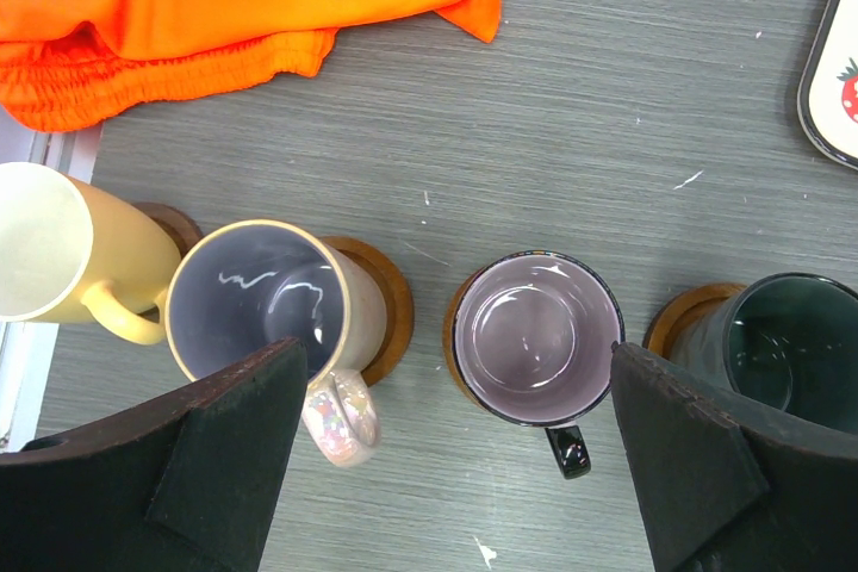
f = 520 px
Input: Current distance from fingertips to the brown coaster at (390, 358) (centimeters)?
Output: 20.3 cm.
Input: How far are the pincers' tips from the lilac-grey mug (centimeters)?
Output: 20.2 cm.
